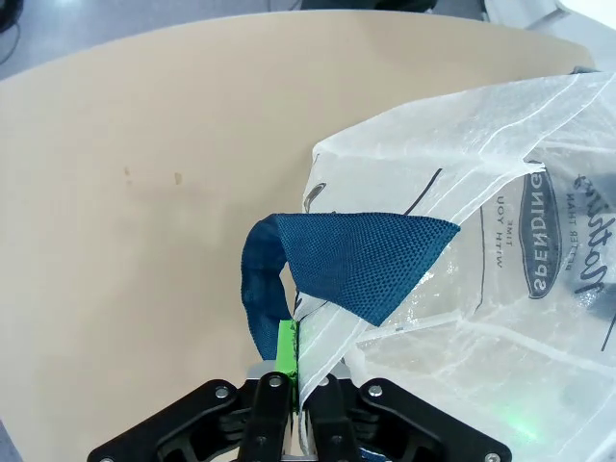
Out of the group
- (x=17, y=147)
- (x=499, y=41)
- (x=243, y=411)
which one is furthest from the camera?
(x=499, y=41)

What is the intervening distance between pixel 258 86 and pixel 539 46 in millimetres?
530

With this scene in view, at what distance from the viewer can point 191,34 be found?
348mm

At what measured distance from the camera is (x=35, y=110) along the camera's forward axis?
31.2 centimetres

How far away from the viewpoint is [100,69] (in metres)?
0.329

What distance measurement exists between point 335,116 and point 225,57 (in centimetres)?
14.7

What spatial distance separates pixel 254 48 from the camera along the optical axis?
367mm

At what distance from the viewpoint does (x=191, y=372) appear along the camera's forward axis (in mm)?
368

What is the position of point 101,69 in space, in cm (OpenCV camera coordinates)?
(-23.4, -19.8, 33.0)

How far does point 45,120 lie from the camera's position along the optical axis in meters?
0.318

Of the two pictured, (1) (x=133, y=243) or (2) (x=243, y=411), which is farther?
(1) (x=133, y=243)

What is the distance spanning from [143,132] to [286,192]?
0.176 m

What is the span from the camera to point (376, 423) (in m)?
0.094

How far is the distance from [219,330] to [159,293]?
8.0 centimetres

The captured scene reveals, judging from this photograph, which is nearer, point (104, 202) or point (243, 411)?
point (243, 411)

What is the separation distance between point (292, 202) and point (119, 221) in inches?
7.65

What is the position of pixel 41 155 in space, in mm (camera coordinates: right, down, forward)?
(-302, -97, 321)

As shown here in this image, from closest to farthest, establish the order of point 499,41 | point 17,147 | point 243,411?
point 243,411 → point 17,147 → point 499,41

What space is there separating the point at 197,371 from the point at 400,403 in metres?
0.332

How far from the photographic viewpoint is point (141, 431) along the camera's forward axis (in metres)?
0.075

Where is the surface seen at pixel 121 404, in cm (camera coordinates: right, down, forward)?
(-21.3, 19.8, 34.6)

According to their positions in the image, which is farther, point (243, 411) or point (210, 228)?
point (210, 228)

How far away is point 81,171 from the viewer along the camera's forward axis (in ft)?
1.100
